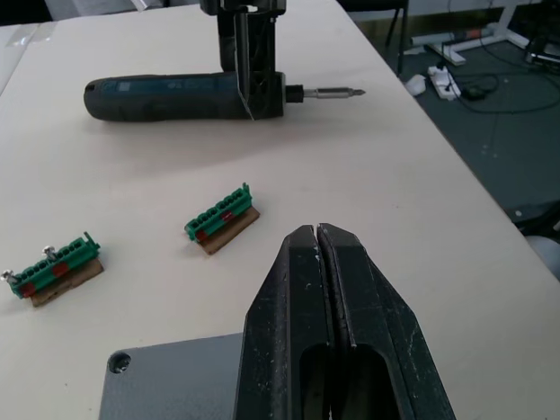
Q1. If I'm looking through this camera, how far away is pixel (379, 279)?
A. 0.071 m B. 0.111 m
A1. A.

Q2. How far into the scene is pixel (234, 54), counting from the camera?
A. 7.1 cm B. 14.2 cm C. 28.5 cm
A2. C.

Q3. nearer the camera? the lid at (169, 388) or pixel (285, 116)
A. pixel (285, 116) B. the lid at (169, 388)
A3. B.

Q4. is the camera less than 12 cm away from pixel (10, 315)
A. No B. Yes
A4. A.

